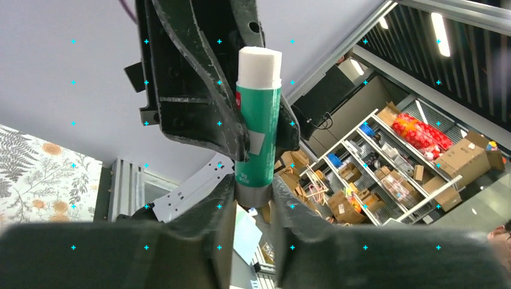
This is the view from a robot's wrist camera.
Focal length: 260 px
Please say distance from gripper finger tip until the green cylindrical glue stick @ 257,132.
That's about 4.4 centimeters.
